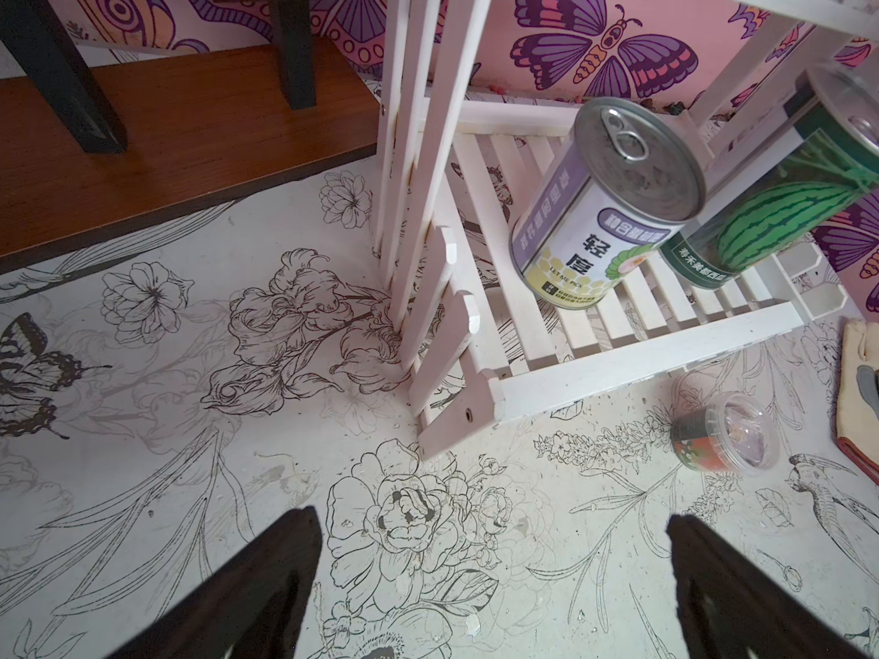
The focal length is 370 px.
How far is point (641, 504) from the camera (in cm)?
34.2
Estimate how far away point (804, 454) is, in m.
0.43
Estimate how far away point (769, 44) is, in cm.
28.0
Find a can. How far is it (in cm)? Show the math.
Position in the image: (622, 188)
Edge pixels: (555, 161), (646, 257)
Apparent span = √((646 − 555)² + (257 − 161)²) = 132 px
Actual span ≈ 6.4 cm
Depth = focal length × actual span ÷ apparent span = 370 × 6.4 ÷ 132 = 17.9 cm
